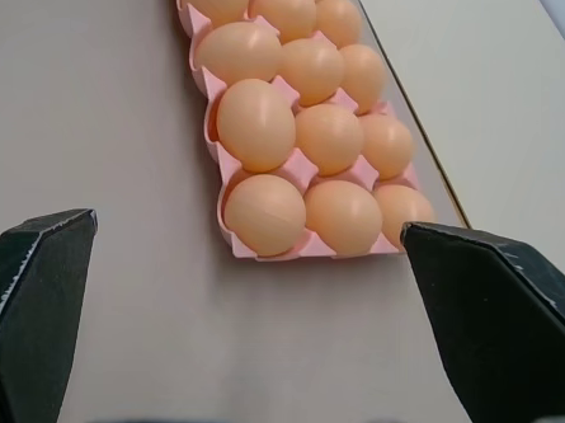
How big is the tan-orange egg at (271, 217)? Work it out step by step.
Real size ≈ 3.6 cm
Edges: (237, 186), (296, 240)
Apparent size = √((296 − 237)² + (240 − 186)²) = 80 px
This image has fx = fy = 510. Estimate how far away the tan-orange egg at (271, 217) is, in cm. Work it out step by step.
Depth = focal length × real size / apparent size = 510 × 3.6 / 80 = 22.9 cm
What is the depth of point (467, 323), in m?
0.080
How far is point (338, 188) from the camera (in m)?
0.252
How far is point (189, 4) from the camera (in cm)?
27.6
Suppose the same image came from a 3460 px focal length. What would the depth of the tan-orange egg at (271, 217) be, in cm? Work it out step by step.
Depth = focal length × real size / apparent size = 3460 × 3.6 / 80 = 155.7 cm
